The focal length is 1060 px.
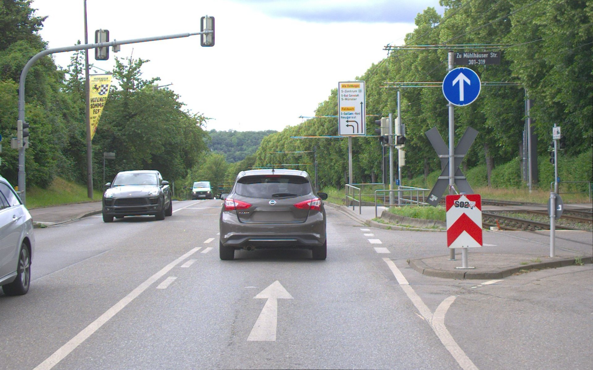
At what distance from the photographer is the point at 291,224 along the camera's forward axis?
16.5 m

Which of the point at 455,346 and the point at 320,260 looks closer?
the point at 455,346

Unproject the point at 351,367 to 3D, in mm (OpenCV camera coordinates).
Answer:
(438, 1439, 8195)

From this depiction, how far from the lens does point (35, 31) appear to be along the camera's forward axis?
181 ft

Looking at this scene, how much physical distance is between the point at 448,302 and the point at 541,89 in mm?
38647

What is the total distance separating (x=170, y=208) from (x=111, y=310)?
75.3 feet

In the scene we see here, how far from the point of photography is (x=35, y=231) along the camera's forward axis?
12.9m

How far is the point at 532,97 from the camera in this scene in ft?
189

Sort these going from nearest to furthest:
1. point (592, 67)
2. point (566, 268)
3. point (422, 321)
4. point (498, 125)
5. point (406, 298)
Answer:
point (422, 321) < point (406, 298) < point (566, 268) < point (592, 67) < point (498, 125)

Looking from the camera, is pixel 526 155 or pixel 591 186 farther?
pixel 526 155

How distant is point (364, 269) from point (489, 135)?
5129 centimetres

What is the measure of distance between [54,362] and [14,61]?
1764 inches

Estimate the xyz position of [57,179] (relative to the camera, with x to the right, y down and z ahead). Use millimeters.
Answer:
(-11585, -96, 51709)

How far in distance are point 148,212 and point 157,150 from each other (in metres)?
41.2

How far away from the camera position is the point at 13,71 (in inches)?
2005

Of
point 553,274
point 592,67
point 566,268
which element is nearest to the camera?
point 553,274

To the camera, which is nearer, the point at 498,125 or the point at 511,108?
the point at 511,108

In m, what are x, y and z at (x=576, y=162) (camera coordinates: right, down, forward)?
(13.16, -0.90, 49.39)

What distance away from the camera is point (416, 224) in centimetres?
2846

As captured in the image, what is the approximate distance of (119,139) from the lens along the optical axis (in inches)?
2797

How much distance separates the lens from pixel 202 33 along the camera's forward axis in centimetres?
3305

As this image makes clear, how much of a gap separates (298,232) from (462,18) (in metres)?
50.2

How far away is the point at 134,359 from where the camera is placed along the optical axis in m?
8.53
